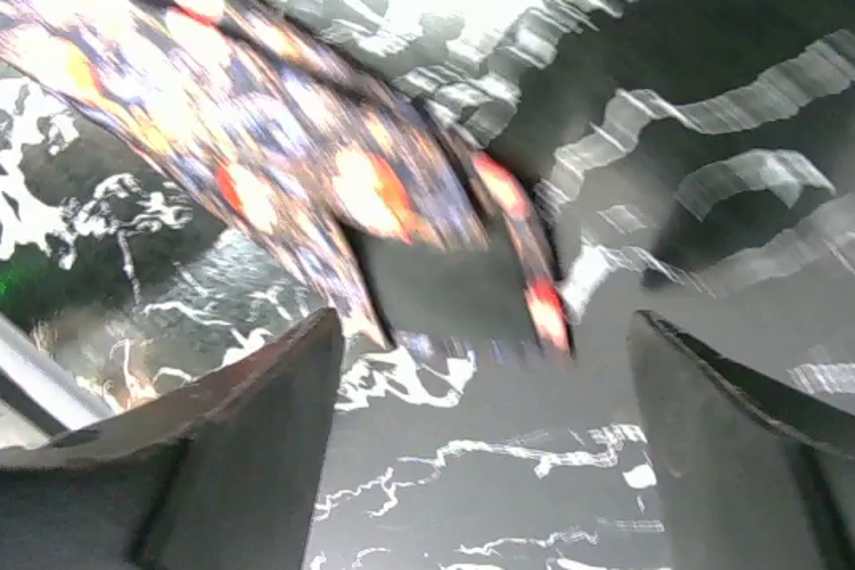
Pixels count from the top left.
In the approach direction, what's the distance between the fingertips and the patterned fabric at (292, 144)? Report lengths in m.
0.047 meters
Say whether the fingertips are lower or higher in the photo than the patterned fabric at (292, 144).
lower
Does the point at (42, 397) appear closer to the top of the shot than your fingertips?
no
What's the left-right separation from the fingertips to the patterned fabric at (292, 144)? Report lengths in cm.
5.2 centimeters left
